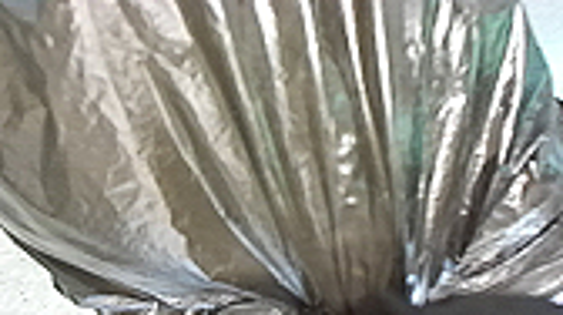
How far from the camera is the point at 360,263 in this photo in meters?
0.127

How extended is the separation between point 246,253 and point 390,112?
0.273 ft

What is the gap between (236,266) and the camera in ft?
0.432

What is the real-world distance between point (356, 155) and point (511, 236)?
74 mm

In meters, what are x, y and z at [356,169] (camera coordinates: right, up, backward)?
(0.030, -0.005, -0.122)

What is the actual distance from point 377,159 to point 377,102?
0.074ft

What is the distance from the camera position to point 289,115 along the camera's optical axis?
12.2 centimetres

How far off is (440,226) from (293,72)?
8.7cm

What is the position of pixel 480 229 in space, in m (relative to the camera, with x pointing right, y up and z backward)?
(0.083, -0.030, -0.127)

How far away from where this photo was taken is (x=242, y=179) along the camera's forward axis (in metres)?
0.126

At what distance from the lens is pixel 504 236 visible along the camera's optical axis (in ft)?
0.416

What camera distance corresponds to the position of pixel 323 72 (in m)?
0.120

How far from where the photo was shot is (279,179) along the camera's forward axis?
0.125 meters

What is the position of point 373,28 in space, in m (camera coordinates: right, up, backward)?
(0.035, 0.049, -0.116)

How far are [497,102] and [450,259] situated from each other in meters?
0.068

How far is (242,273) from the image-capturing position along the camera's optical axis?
0.434 feet

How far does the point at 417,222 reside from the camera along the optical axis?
4.89 inches

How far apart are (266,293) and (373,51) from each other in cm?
11.0
